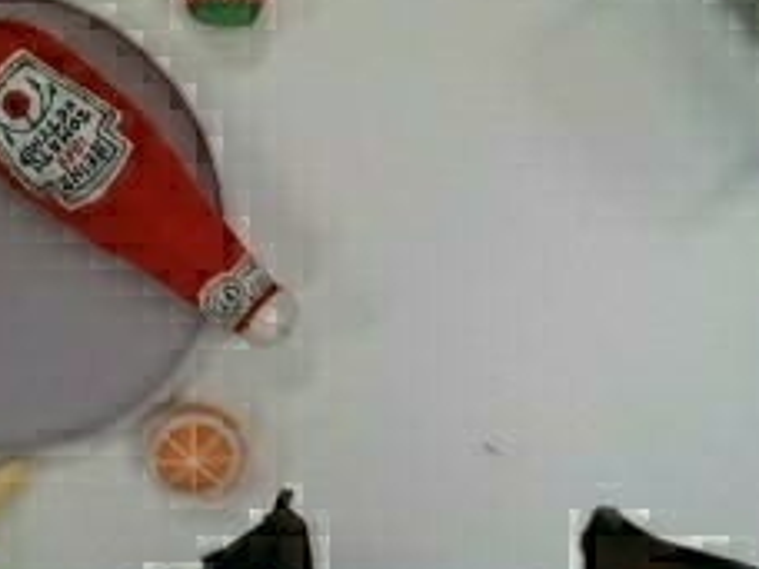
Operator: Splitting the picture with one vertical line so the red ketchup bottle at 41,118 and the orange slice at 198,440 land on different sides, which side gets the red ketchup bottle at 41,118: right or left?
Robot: Left
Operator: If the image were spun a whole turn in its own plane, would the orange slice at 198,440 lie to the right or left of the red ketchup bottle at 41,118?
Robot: Right
